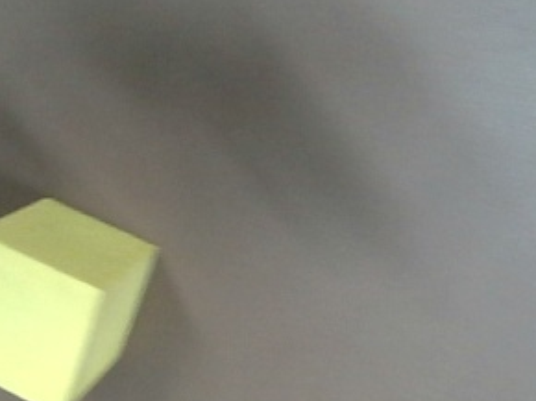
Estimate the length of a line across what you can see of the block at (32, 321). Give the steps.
True size ≈ 8.4 cm
Edge pixels: (3, 389), (81, 213)
Apparent size = √((81 - 3)² + (389 - 213)²) = 193 px
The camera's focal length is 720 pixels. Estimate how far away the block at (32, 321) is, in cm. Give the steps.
Depth = focal length × true size / apparent size = 720 × 8.4 / 193 = 31.3 cm
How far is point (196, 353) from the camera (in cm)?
34.5
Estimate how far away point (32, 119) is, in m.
0.338
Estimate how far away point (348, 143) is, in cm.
30.5
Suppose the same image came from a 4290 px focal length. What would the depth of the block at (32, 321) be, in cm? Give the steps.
Depth = focal length × true size / apparent size = 4290 × 8.4 / 193 = 186.7 cm
